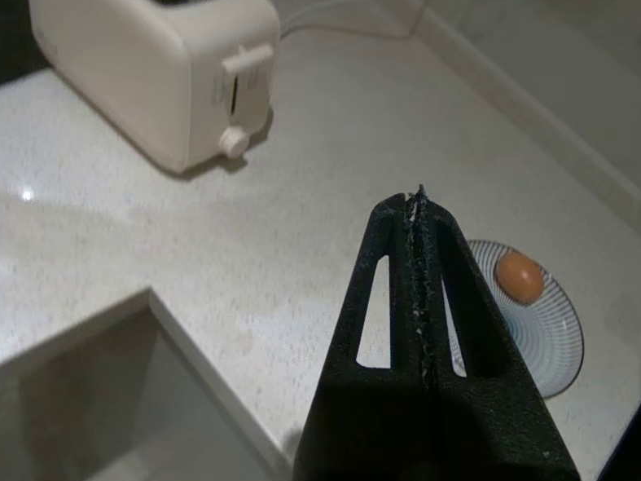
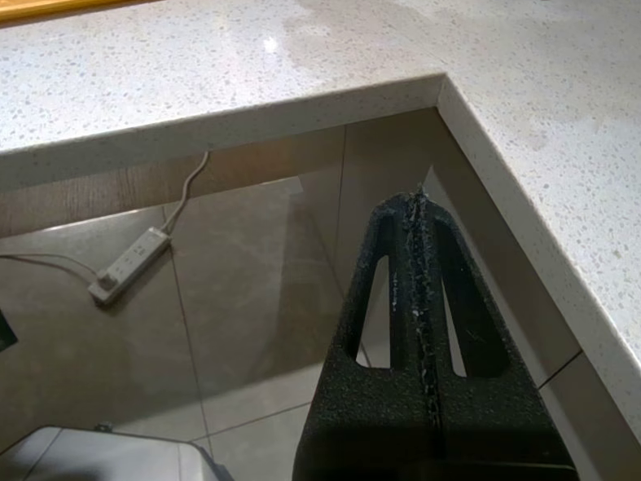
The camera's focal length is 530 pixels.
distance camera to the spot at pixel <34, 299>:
1206 mm.
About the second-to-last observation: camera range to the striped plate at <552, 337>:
546 mm.
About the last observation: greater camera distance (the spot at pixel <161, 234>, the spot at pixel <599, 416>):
The spot at pixel <161, 234>.
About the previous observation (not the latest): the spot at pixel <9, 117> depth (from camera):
520 mm.
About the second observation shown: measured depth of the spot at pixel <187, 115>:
370 mm.
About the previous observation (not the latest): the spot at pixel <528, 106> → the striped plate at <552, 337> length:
377 mm.
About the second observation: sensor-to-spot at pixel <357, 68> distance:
405 mm.
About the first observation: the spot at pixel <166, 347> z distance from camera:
508 mm.
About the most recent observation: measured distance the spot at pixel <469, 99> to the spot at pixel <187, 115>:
206 mm.
